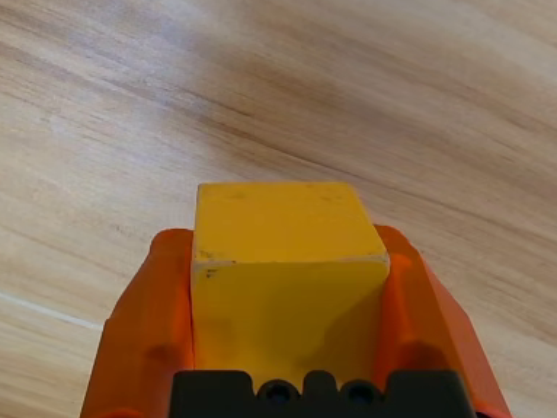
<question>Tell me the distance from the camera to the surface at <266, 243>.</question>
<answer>12.2 centimetres</answer>
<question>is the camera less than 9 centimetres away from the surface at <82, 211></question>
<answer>no</answer>
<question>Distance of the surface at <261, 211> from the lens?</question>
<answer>13.4 centimetres</answer>
